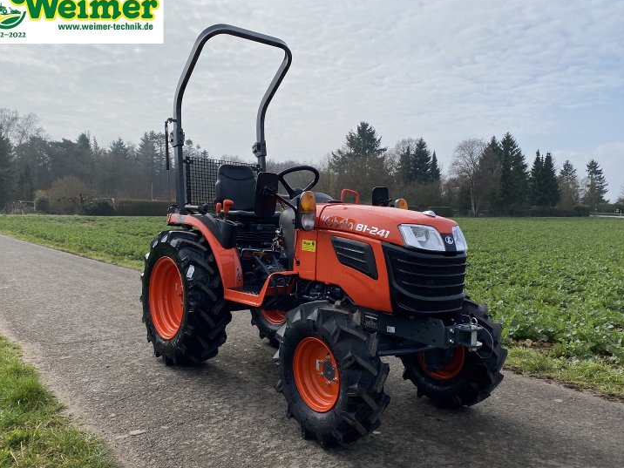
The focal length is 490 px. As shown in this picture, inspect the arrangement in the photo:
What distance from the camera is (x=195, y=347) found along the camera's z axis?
4.35m

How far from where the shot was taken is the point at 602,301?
7974 millimetres

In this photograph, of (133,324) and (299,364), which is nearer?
(299,364)

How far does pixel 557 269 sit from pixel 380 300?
10.6 meters

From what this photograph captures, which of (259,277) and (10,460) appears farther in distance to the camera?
(259,277)

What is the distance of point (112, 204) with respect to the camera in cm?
5232

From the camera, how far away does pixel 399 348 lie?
325 centimetres

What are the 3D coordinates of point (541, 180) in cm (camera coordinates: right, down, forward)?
(3216, -744, 6916)

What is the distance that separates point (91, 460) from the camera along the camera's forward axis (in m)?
2.71

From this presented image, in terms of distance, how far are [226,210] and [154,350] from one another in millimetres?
1554

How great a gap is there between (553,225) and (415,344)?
44.9 m

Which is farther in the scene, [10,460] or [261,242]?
[261,242]

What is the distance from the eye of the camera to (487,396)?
3554 millimetres

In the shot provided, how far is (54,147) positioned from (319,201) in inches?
2939

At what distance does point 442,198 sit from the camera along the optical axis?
60940mm

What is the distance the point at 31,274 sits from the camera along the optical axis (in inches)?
368

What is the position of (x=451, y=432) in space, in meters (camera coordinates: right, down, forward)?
(0.95, 1.35, 3.33)

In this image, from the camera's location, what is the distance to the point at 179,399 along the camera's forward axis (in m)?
3.74

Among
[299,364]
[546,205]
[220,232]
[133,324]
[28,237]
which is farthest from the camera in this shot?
[546,205]

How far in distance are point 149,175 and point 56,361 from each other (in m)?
73.9

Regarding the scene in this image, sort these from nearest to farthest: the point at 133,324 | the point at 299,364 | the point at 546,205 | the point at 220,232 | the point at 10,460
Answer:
the point at 10,460 < the point at 299,364 < the point at 220,232 < the point at 133,324 < the point at 546,205

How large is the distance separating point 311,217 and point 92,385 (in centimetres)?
225

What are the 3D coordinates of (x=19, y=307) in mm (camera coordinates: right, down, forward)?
(-3961, 992, 6569)
